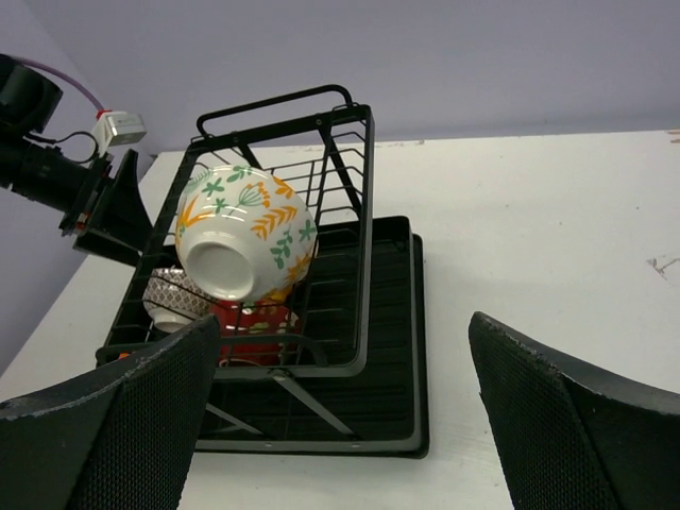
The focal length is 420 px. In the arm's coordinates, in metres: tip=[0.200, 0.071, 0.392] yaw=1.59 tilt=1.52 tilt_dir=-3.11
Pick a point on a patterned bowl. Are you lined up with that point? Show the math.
Patterned bowl: pixel (247, 231)
Going straight down, the gripper lands at: (451, 484)
Gap right in the picture ≈ -0.091 m
Gap up in the picture ≈ 0.114 m
Picture right, in the arm's axes = (cos(yaw), sin(yaw)) = (cos(1.59), sin(1.59)) = (-0.019, 1.000)
Picture up, in the arm's axes = (-sin(yaw), cos(yaw)) = (-1.000, -0.019)
Move = gap right × picture right + gap up × picture up = -0.091 × (-0.019, 1.000) + 0.114 × (-1.000, -0.019) = (-0.112, -0.093) m
Goal = tip + move = (0.200, 0.071) + (-0.112, -0.093) = (0.088, -0.022) m
Distance to move = √((-0.112)² + (-0.093)²) = 0.146 m
Lined up (within 0.02 m)? 0.146 ≥ 0.02, so no
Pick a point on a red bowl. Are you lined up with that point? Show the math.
Red bowl: pixel (262, 318)
Going straight down, the gripper lands at: (451, 484)
Gap right in the picture ≈ -0.172 m
Gap up in the picture ≈ 0.154 m
Picture right, in the arm's axes = (cos(yaw), sin(yaw)) = (cos(1.59), sin(1.59)) = (-0.019, 1.000)
Picture up, in the arm's axes = (-sin(yaw), cos(yaw)) = (-1.000, -0.019)
Move = gap right × picture right + gap up × picture up = -0.172 × (-0.019, 1.000) + 0.154 × (-1.000, -0.019) = (-0.151, -0.175) m
Goal = tip + move = (0.200, 0.071) + (-0.151, -0.175) = (0.049, -0.104) m
Distance to move = √((-0.151)² + (-0.175)²) = 0.231 m
Lined up (within 0.02 m)? 0.231 ≥ 0.02, so no
